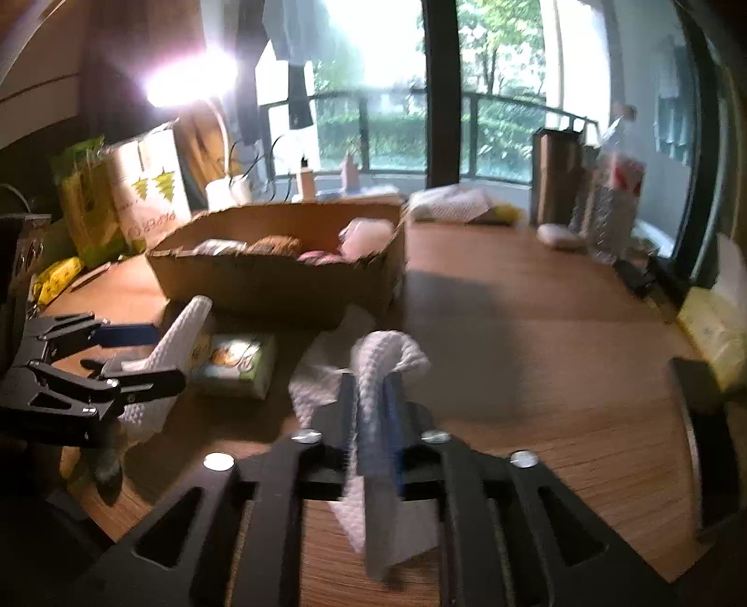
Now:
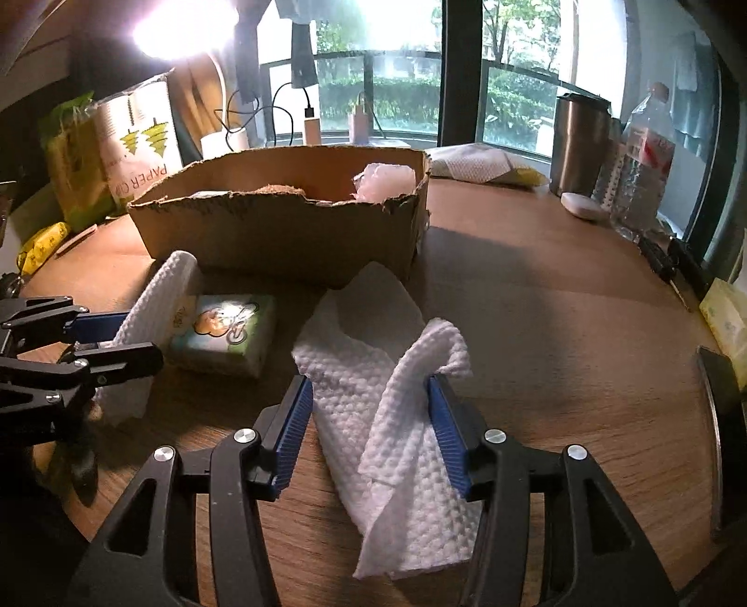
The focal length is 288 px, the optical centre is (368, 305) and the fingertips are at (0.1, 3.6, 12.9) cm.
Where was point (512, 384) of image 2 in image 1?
[478, 403]
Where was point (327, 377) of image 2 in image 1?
[312, 400]
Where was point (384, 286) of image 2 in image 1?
[363, 326]
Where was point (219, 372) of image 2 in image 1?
[231, 395]
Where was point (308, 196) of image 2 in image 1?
[302, 249]
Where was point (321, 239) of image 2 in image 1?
[311, 290]
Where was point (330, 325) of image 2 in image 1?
[319, 359]
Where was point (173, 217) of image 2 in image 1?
[188, 267]
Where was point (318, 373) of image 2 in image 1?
[305, 397]
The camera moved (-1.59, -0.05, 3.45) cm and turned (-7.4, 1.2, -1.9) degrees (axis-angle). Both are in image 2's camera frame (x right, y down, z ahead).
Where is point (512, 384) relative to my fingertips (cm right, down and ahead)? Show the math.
Same point in image 1: (478, 403)
Lens distortion: too large to triangulate
Depth by eye: about 13.3 cm
Right of the camera: about 7.5 cm
Down from the camera: about 4.2 cm
From the fingertips = (right, down, depth) - fingertips = (7.5, 4.2, 13.3) - (0.1, 3.6, 12.9) = (7.4, 0.6, 0.4) cm
Between the fingers? no
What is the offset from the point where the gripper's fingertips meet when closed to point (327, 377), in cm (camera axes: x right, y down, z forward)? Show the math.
Same point in image 1: (312, 400)
Lens distortion: too large to triangulate
Depth by eye: about 13.0 cm
Right of the camera = (x - centre x) * depth / focal length = (327 - 368) * 13.0 / 288 = -1.9 cm
Down from the camera = (y - centre y) * depth / focal length = (377 - 305) * 13.0 / 288 = 3.2 cm
From the fingertips = (right, down, depth) - fingertips = (-1.9, 3.2, 13.0) - (0.1, 3.6, 12.9) = (-2.0, -0.4, 0.1) cm
Between the fingers? maybe
